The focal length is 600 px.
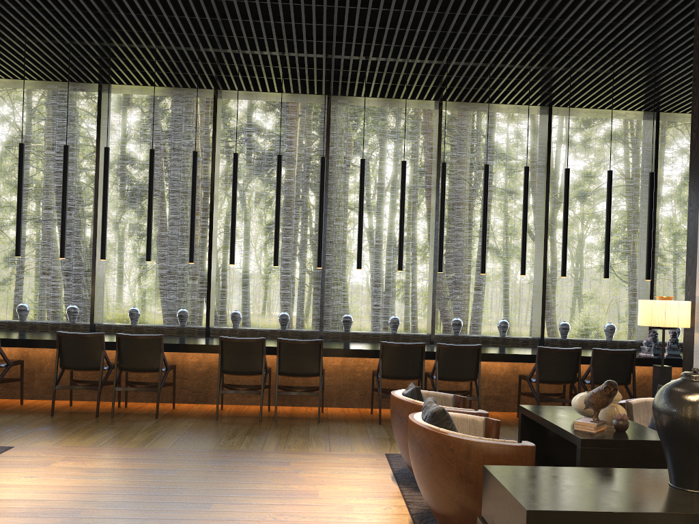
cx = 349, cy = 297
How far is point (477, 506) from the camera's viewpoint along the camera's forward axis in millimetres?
2999

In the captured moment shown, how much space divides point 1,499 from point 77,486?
424mm

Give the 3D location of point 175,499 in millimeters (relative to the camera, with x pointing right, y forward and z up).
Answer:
(-1047, 3643, -1218)

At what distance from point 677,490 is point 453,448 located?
39.1 inches

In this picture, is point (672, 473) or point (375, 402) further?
point (375, 402)

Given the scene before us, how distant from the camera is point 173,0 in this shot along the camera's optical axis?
569 centimetres

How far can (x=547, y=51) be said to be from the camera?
6392mm

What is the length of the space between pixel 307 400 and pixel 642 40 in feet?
16.8

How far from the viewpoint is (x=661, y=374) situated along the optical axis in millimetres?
4805

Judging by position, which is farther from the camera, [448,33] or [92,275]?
[92,275]

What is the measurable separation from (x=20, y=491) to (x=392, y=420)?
2375 millimetres

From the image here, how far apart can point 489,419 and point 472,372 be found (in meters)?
2.55

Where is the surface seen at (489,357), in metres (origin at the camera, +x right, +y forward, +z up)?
(1.52, 6.60, -0.65)

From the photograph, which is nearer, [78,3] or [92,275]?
[78,3]

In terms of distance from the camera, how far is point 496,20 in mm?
5765

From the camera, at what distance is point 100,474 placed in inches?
161

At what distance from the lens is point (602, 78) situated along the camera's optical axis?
7.14m

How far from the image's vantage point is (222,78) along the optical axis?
7948 mm

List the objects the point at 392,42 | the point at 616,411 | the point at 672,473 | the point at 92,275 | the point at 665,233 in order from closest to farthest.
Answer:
1. the point at 672,473
2. the point at 616,411
3. the point at 392,42
4. the point at 92,275
5. the point at 665,233

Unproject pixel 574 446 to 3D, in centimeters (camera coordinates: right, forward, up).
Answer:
(162, 435, -107)

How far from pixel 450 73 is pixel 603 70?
1.74 metres

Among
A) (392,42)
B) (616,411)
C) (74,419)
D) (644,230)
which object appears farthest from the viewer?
(644,230)

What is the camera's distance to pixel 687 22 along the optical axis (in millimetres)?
5648
